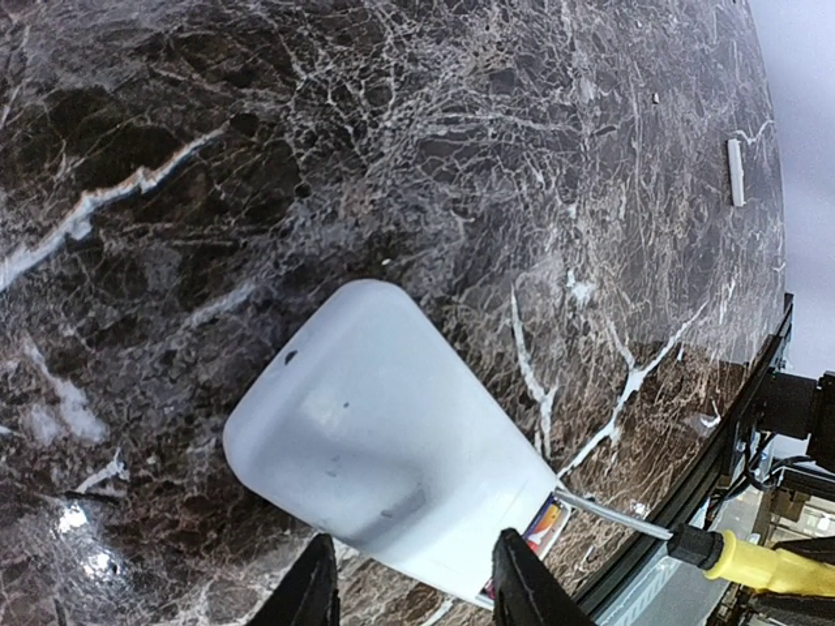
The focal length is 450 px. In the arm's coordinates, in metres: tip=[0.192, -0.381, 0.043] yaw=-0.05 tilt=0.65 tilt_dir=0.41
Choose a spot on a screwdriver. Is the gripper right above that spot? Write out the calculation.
Screwdriver: pixel (726, 557)
Spot straight below the gripper: (392, 530)
Gap right in the picture ≈ 0.096 m
Gap up in the picture ≈ -0.033 m
Picture right, in the arm's axes = (cos(yaw), sin(yaw)) = (cos(-0.05), sin(-0.05)) = (0.999, -0.050)
Picture up, in the arm's axes = (-sin(yaw), cos(yaw)) = (0.050, 0.999)
Move = gap right × picture right + gap up × picture up = 0.096 × (0.999, -0.050) + (-0.033) × (0.050, 0.999) = (0.094, -0.038) m
Goal = tip + move = (0.192, -0.381) + (0.094, -0.038) = (0.286, -0.419) m
Distance to move = √(0.094² + (-0.038)²) = 0.101 m
Lined up (within 0.02 m)? 0.101 ≥ 0.02, so no
